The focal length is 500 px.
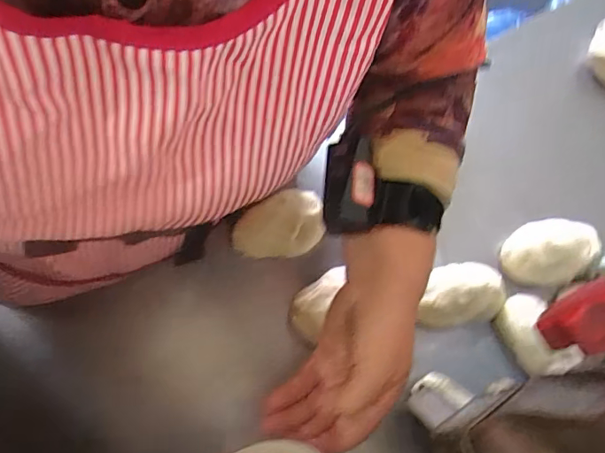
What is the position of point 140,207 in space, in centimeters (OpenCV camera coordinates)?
(-10.9, -1.3, 33.3)

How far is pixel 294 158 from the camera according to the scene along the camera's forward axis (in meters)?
0.328

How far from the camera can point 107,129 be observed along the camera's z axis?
30.0 cm

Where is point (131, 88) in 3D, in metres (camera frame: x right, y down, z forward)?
(-0.099, -0.081, 0.287)

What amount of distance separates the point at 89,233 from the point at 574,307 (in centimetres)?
28.5

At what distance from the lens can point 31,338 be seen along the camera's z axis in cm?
55.7

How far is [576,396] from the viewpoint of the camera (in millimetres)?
218

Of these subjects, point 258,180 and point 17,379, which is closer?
point 258,180

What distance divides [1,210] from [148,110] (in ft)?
0.394

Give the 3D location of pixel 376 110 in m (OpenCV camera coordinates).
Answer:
(0.055, -0.087, 0.377)

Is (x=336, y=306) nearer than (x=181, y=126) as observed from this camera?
No

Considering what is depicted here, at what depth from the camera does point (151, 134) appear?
0.309m

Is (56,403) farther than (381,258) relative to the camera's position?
Yes

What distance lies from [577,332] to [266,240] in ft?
1.080

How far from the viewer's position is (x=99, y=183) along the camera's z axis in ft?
1.041

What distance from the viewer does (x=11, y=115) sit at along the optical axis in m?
0.269

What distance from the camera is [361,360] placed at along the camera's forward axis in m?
0.326

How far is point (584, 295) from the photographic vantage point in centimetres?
19.9

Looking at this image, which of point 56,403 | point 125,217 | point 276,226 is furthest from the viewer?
point 56,403

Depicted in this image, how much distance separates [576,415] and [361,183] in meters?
0.189

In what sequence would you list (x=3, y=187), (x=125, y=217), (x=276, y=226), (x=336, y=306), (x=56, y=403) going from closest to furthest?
(x=3, y=187)
(x=125, y=217)
(x=336, y=306)
(x=276, y=226)
(x=56, y=403)

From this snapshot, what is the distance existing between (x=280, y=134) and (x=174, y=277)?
0.351 metres

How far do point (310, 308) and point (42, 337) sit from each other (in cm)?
32.1
